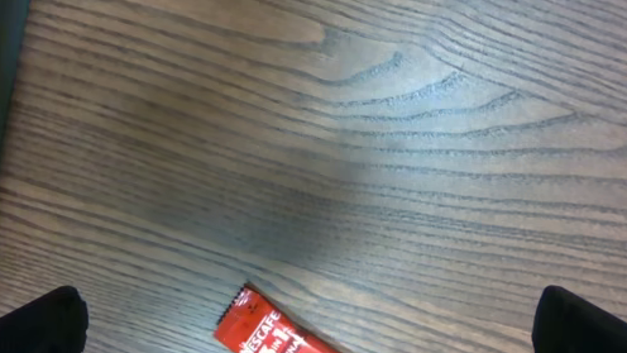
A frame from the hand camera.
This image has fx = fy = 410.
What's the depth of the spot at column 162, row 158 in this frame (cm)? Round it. 21
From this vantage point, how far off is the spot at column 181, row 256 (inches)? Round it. 9
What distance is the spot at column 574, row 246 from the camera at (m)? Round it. 0.22
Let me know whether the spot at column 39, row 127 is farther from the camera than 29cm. no
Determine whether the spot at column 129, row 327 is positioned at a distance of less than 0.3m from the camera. yes
